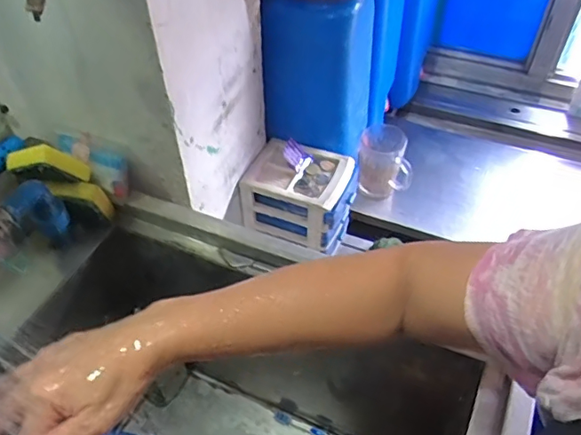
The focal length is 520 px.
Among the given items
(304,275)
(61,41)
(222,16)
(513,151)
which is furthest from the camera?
(513,151)

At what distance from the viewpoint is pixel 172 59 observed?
2.006 ft

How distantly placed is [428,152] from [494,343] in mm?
878

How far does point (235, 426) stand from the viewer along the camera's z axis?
3.007 feet

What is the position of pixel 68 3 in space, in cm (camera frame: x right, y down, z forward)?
(-24.3, -23.3, 58.2)

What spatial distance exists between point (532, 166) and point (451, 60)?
1.260ft

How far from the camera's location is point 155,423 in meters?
0.92

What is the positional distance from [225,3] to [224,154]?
21.1cm

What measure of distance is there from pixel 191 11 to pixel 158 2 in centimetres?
7.1

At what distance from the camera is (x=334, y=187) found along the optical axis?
882 millimetres

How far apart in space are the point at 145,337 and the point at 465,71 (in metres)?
1.24

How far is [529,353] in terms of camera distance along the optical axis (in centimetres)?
32.1

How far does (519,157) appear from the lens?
1.18m

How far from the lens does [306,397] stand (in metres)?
0.93

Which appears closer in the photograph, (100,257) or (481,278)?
(481,278)

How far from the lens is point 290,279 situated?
409mm

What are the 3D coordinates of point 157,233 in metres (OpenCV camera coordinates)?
(-0.184, 0.023, 0.720)

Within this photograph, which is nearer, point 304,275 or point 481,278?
point 481,278

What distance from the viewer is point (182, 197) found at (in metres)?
0.74

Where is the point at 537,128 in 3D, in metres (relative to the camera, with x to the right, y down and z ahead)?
(0.592, -0.212, 1.289)

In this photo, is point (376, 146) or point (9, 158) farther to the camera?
point (376, 146)

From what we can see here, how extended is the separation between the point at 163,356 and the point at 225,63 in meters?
0.48

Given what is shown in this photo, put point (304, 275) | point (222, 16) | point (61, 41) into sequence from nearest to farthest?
point (304, 275) → point (61, 41) → point (222, 16)
